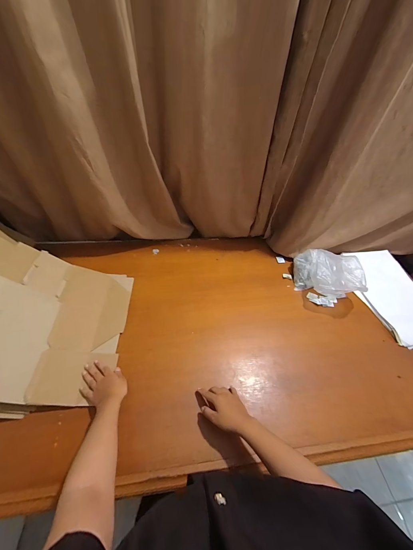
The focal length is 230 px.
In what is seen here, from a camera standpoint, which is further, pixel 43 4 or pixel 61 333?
pixel 61 333

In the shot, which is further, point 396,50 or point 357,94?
point 357,94

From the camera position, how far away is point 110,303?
742 mm

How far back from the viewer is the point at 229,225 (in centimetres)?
91.5

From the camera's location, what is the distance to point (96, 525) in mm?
277

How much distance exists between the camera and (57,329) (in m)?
0.643

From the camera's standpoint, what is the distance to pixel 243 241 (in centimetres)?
98.7

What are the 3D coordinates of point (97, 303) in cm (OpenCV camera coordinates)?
(-33.9, 8.9, 72.9)

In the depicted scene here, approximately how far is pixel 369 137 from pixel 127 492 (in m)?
0.995

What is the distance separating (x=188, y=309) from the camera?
79.9cm

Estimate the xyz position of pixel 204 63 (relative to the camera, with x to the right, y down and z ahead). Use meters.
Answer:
(-0.005, -0.449, 0.498)

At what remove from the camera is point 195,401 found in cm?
60.4

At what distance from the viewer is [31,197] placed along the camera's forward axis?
2.540ft

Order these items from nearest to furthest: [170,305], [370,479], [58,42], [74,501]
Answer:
1. [74,501]
2. [58,42]
3. [170,305]
4. [370,479]

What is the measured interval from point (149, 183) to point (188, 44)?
34.9 centimetres

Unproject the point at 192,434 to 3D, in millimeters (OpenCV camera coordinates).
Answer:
(-33, 381, 562)

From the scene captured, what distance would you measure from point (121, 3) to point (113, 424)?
0.778 m

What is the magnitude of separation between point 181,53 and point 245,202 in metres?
0.439

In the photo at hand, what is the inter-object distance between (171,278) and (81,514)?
63.7 centimetres

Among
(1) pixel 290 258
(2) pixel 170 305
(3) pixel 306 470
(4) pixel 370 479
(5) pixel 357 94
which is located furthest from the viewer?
(4) pixel 370 479

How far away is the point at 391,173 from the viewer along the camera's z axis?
0.721 meters

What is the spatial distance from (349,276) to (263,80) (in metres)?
0.583

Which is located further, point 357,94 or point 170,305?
point 170,305
